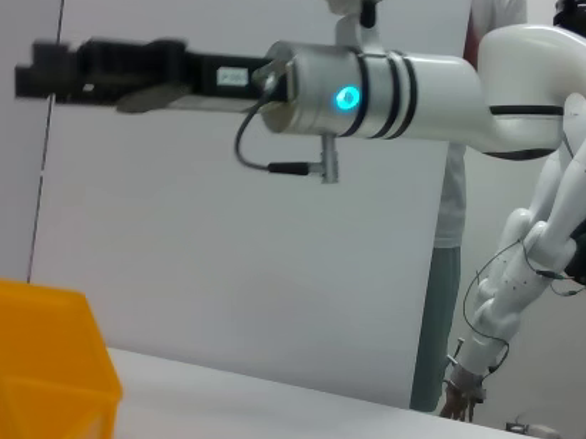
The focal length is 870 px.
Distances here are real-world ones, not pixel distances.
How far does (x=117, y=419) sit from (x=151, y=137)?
0.977 ft

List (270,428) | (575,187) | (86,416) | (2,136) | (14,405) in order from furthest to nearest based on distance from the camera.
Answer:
(575,187), (2,136), (270,428), (86,416), (14,405)

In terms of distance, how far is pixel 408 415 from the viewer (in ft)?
2.663

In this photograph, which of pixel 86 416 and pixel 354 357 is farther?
pixel 354 357

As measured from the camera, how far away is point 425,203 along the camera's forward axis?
836 mm

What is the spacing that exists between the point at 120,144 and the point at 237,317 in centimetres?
21.0

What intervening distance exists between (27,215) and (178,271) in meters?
0.163

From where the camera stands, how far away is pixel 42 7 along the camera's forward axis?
834 millimetres

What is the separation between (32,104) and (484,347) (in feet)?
4.760

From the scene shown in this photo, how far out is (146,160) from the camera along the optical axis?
86.8 cm

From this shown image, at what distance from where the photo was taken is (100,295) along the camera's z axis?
888 mm

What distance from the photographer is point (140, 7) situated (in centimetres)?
85.4

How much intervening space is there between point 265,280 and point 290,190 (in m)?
0.093

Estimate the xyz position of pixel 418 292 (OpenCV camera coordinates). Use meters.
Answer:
(0.120, 0.071, 0.845)

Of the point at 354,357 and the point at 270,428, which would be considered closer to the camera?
the point at 270,428

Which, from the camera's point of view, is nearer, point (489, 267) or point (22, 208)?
point (22, 208)

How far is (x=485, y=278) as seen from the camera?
84.07 inches

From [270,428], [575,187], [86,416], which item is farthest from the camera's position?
[575,187]

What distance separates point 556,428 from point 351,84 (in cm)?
219.2

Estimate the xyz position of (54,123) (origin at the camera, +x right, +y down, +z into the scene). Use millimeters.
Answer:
(-243, -98, 876)

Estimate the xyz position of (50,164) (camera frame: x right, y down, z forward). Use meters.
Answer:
(-0.248, -0.056, 0.881)

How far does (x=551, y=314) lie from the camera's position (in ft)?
8.276

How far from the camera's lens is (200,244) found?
0.868 m
